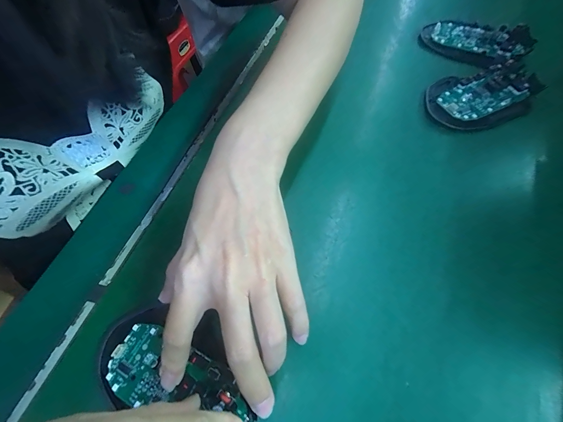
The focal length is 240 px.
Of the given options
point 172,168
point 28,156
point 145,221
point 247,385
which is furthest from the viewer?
point 172,168

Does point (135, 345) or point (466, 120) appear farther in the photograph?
point (466, 120)

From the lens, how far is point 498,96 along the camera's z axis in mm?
240

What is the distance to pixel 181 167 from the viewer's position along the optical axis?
240 millimetres

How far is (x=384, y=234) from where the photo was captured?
506 millimetres

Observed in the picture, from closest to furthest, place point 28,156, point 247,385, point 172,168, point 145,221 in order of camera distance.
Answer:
1. point 247,385
2. point 28,156
3. point 145,221
4. point 172,168

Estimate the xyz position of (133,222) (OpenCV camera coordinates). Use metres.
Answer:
(-0.147, 0.011, 0.240)

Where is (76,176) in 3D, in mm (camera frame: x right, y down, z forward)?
(-160, -27, 188)

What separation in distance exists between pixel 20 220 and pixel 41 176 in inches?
1.35

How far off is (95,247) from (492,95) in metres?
0.416

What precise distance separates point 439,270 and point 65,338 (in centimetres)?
55.7

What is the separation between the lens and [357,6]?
0.693 ft

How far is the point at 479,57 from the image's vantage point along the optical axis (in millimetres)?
284

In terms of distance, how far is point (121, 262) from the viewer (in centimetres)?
20.4

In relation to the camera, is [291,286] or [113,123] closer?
[291,286]

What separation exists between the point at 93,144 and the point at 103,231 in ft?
0.281

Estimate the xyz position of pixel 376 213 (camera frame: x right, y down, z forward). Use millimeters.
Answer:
(198, 6, 506)

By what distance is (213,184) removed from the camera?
142 millimetres

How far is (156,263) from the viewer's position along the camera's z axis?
8.07 inches

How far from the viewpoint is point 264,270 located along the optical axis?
0.450 ft

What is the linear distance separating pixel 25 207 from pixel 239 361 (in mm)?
182

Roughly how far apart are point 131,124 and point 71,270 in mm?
142

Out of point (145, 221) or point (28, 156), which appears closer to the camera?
point (28, 156)
